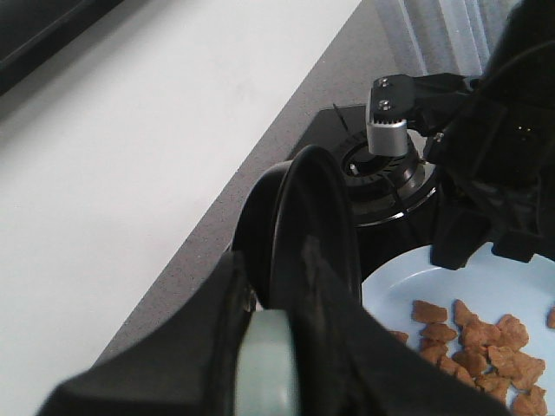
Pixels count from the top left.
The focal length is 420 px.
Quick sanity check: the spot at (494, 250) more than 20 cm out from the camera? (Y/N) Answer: Y
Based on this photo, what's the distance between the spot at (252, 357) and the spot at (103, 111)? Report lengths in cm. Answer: 52.6
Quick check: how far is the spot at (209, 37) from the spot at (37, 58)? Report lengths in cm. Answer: 30.5
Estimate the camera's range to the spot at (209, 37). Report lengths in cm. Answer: 67.2
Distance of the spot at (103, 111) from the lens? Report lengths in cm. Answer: 54.6
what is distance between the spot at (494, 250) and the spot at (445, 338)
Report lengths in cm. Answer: 12.9
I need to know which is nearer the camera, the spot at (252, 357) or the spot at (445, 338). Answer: spot at (252, 357)
